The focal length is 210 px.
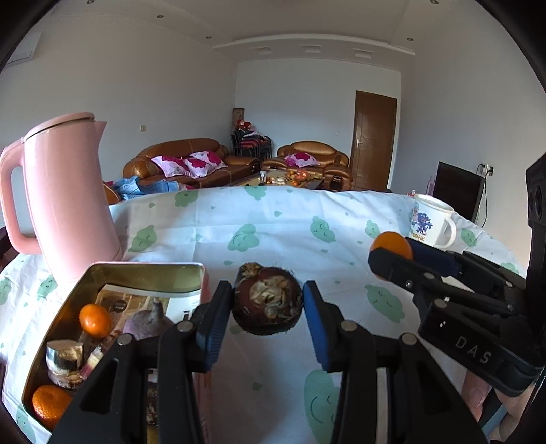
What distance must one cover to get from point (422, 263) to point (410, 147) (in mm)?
3843

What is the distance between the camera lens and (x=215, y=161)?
9.501 ft

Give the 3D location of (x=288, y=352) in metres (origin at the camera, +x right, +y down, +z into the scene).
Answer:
(0.019, 0.107, 0.165)

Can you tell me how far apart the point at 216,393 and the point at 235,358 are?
1.53 inches

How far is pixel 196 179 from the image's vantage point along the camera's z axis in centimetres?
229.0

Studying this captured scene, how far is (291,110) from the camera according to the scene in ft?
12.37

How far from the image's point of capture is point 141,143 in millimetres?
2229

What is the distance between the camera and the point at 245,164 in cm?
331.7

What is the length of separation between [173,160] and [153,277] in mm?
2395

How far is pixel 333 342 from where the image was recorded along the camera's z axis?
0.07 metres

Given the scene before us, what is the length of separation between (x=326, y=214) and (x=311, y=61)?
4565 mm

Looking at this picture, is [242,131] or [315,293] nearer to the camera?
[315,293]

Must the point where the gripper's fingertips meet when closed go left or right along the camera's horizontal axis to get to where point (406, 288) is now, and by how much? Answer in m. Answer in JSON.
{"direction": "right", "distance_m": 0.083}

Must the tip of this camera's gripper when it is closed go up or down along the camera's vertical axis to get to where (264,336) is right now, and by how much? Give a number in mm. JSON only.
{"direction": "down", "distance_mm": 63}

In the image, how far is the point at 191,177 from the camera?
2213mm

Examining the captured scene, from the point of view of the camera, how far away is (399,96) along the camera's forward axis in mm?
2910

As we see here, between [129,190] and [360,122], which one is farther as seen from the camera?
[360,122]

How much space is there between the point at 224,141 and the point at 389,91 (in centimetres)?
366.6

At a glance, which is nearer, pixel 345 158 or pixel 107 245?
pixel 107 245

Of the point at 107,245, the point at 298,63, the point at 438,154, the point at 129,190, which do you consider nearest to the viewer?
the point at 107,245

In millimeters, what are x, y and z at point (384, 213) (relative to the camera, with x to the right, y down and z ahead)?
(263, -46, 415)

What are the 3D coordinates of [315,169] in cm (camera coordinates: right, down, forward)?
(78.2, -102.4, 318.4)

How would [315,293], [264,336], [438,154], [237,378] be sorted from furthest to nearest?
[438,154]
[264,336]
[237,378]
[315,293]

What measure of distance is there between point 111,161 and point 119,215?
2.36 m

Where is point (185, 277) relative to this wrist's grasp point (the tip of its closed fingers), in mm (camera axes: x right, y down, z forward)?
(-87, 12, 78)

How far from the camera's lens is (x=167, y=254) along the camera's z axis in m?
0.29

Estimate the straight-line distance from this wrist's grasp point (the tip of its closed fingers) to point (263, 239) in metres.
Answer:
0.21
